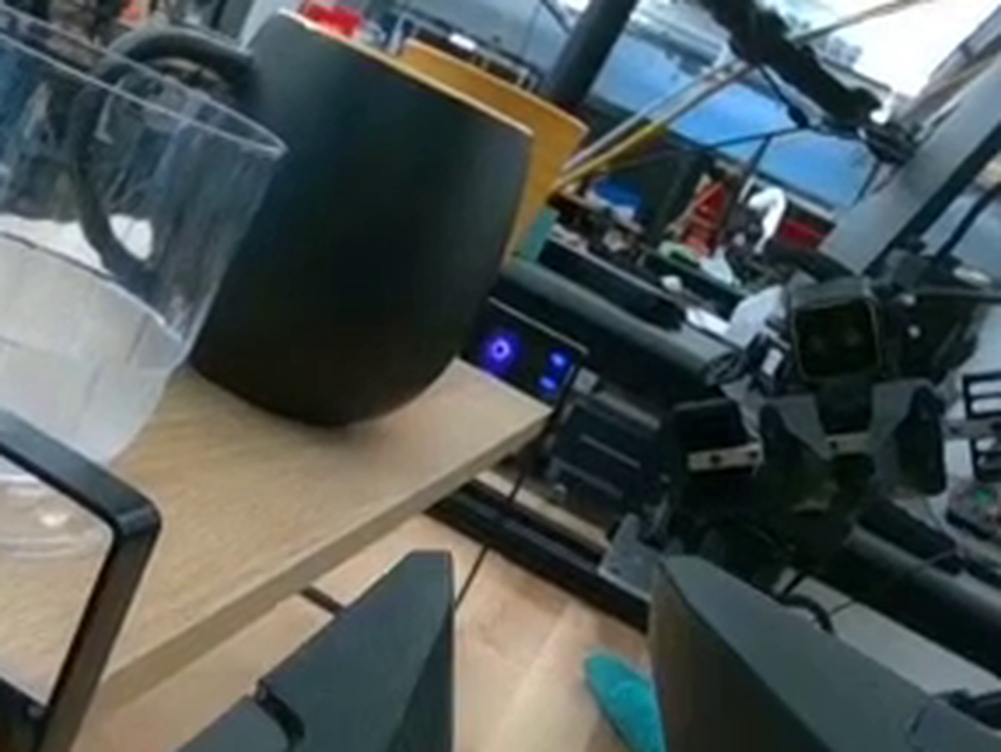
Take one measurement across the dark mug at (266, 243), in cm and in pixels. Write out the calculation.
Real size ≈ 10.6 cm
Opposite edges: (207, 373), (358, 46)
Size in the image = √((358 − 207)² + (373 − 46)²) = 360 px
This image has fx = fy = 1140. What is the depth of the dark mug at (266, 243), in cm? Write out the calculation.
Distance from the camera = focal length × real size ÷ size in the image = 1140 × 10.6 ÷ 360 = 33.6 cm
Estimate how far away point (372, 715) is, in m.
0.072
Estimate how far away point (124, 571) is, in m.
0.159
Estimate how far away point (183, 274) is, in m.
0.219
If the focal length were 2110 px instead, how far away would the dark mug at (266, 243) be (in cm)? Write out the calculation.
Distance from the camera = focal length × real size ÷ size in the image = 2110 × 10.6 ÷ 360 = 62.1 cm
